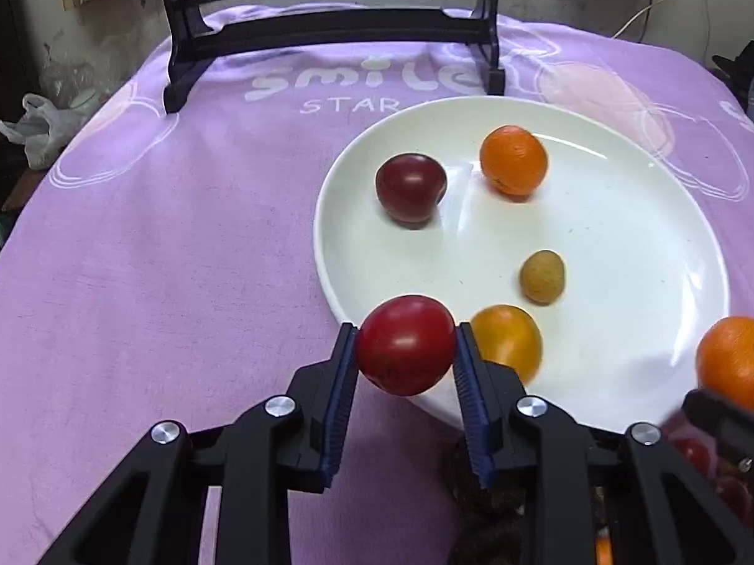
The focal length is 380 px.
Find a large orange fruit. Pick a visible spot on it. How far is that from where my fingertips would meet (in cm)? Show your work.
Where the fingertips would meet: pixel (403, 341), depth ≈ 13.1 cm
Large orange fruit: pixel (511, 156), depth ≈ 22.2 cm
Ahead = object depth − fingertip depth = 22.2 − 13.1 = 9.1 cm
Right of the fingertips ≈ 6.5 cm
Down from the fingertips ≈ -8.7 cm
Distance = √(ahead² + right² + down²) = √(9.1² + 6.5² + (-8.7)²) = 14.2 cm
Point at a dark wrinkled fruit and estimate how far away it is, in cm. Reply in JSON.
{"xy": [483, 562], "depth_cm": 10.7}
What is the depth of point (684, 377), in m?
0.14
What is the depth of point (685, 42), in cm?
85.0
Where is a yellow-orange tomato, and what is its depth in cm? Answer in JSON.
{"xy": [508, 338], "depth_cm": 14.5}
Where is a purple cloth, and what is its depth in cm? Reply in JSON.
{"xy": [152, 284], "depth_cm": 19.9}
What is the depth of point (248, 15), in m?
0.45
